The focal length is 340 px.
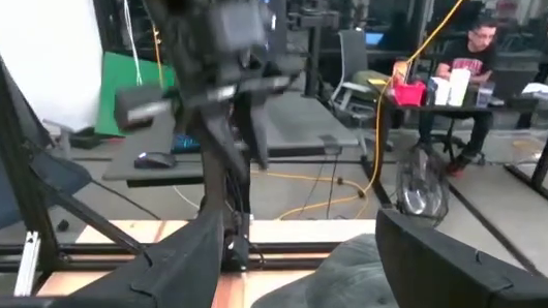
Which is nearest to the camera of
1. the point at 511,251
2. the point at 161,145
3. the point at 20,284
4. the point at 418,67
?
the point at 20,284

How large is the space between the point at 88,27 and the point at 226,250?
327.3cm

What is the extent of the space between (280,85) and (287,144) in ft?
2.255

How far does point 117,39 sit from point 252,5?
3.651 m

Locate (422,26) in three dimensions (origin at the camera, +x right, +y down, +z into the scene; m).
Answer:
(1.445, -1.241, 3.287)

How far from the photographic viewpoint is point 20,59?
2.646m

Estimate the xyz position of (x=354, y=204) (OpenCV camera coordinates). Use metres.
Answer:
(0.595, 0.374, 2.478)

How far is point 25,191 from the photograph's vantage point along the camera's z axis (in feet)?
2.041

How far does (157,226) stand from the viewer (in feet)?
2.819

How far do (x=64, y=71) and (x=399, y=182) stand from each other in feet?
9.730

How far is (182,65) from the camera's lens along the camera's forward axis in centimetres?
28.6

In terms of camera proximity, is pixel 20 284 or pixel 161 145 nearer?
pixel 20 284

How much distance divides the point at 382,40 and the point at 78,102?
3.058m

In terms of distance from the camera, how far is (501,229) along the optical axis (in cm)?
222.5

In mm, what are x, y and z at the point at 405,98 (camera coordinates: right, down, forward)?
(850, -355, 2168)

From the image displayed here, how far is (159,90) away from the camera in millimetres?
270

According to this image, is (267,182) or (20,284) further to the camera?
(267,182)

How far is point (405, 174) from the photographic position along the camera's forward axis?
207.3 centimetres

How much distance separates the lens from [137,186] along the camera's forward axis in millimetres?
1001

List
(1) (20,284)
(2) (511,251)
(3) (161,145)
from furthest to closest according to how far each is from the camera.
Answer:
(2) (511,251) → (3) (161,145) → (1) (20,284)

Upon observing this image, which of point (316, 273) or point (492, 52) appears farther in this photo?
point (492, 52)

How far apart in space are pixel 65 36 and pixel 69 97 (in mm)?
533

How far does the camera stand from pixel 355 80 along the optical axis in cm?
306.4
